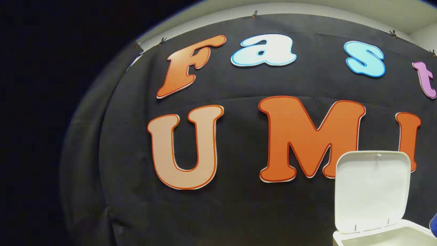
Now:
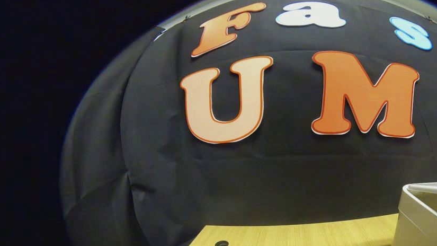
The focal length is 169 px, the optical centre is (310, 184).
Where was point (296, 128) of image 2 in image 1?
[247, 175]
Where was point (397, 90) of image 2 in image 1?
[341, 131]
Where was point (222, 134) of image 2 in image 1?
[184, 182]
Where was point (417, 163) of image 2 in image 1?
hidden
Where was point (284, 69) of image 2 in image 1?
[234, 117]
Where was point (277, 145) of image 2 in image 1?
[231, 192]
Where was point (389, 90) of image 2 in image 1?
[333, 131]
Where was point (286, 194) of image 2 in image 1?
[244, 233]
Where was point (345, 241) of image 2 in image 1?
out of view
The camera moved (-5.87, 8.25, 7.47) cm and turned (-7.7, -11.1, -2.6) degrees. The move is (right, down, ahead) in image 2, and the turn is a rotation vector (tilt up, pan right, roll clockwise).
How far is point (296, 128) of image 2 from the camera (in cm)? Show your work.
Same point in image 1: (247, 175)
Lens distortion: too large to triangulate
Depth by eye ≈ 48.7 cm
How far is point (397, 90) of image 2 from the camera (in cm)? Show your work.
Same point in image 1: (341, 131)
Lens distortion: too large to triangulate
Depth by eye ≈ 45.0 cm
